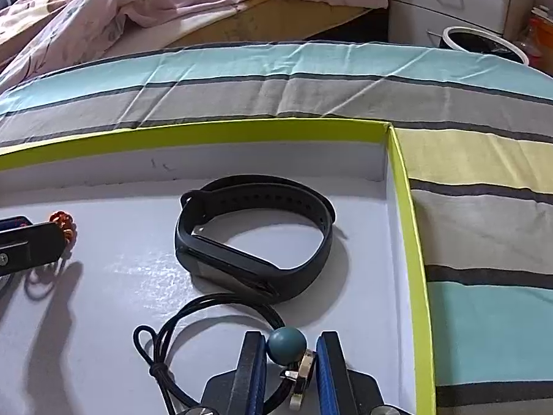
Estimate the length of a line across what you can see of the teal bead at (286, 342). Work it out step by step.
True size ≈ 1.3 cm
Opposite edges: (286, 327), (286, 365)
Size in pixels = 365 - 327 = 38 px
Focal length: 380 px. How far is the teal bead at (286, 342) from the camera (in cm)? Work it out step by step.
Depth = focal length × true size / size in pixels = 380 × 1.3 / 38 = 13.0 cm
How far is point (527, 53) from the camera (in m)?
0.880
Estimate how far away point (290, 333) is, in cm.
12.2
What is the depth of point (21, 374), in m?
0.132
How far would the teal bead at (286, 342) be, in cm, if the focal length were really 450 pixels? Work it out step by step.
Depth = focal length × true size / size in pixels = 450 × 1.3 / 38 = 15.4 cm
